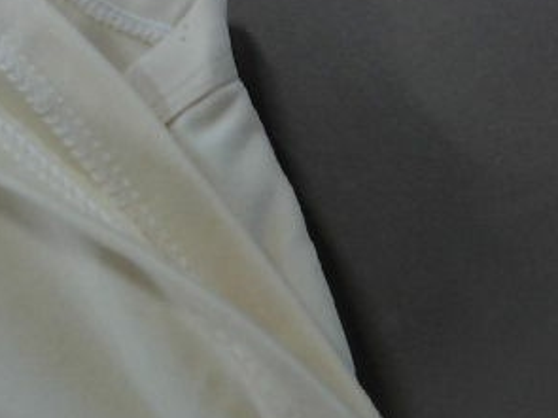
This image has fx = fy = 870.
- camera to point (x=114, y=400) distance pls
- Around 200 millimetres.
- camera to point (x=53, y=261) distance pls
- Around 209 millimetres.
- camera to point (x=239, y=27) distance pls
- Around 198 millimetres.
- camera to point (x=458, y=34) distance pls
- Around 186 millimetres.
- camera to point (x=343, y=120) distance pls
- Around 195 millimetres.
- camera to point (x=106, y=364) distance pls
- Around 202 millimetres.
